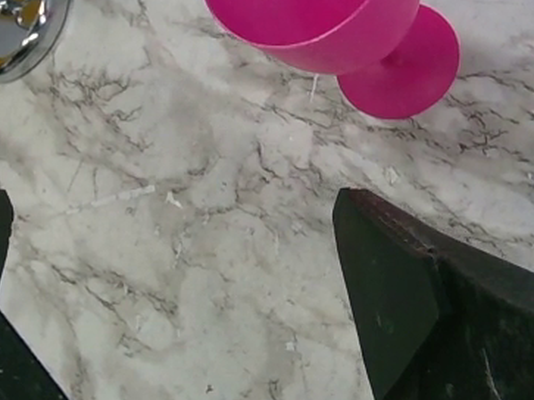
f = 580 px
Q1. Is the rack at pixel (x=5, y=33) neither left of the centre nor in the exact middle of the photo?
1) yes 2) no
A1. 2) no

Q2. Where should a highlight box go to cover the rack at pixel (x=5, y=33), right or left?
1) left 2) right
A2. 1) left

